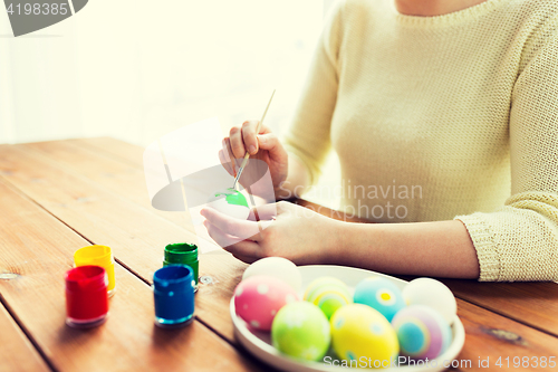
Query: Planning a pinch grasp: is the easter egg at 363,335 narrower than the 6.2 centimeters finger gap?
Result: Yep.
Query: Before I do anything, I need to know how wide the paint jar at 174,295 is.
Result: The true width of the paint jar at 174,295 is 3.5 centimeters.
Query: Give me a length estimate for the red paint jar at 86,296.
Result: The real-world length of the red paint jar at 86,296 comes to approximately 5.2 centimeters.
Query: Edge to edge, how wide is the pink egg at 261,299?
Result: The pink egg at 261,299 is approximately 4.6 centimeters in width.
Query: Would the red paint jar at 86,296 make it through a 2 centimeters-wide passage?
Result: Nope.
Query: In the real world, how long is the paint jar at 174,295?
Result: Based on the photo, the length of the paint jar at 174,295 is estimated at 5.3 centimeters.
Query: What depth would a depth sensor at the camera report for the paintbrush?
Result: The z-distance from the camera to the paintbrush is 80.8 centimeters.
